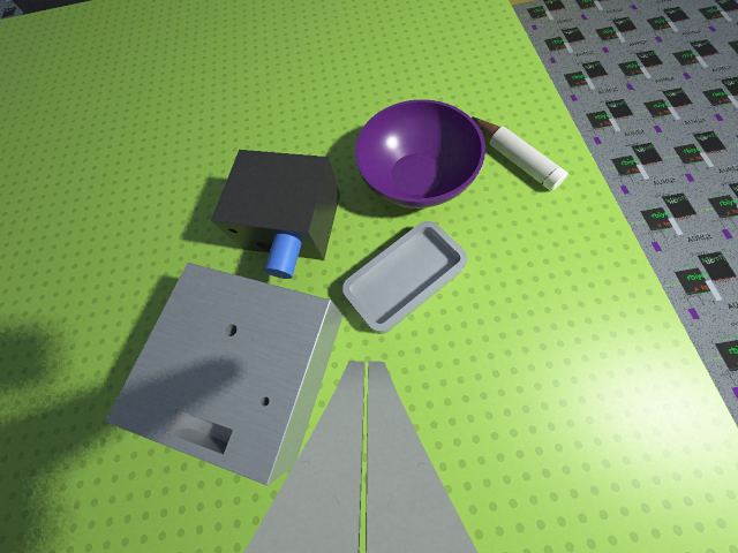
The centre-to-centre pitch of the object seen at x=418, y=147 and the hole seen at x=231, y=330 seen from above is 17.3 cm.
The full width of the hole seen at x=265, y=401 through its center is 0.5 cm.
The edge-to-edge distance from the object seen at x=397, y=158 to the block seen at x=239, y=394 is 8.2 cm.
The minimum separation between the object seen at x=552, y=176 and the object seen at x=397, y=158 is 2.2 cm.
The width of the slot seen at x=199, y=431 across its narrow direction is 1.1 cm.
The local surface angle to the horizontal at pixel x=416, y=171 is 0 degrees.
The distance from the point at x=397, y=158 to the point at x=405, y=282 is 10.9 cm.
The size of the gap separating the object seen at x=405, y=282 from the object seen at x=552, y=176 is 8.4 cm.
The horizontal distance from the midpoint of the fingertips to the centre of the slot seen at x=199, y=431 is 9.5 cm.
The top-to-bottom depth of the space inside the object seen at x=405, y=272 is 0.8 cm.
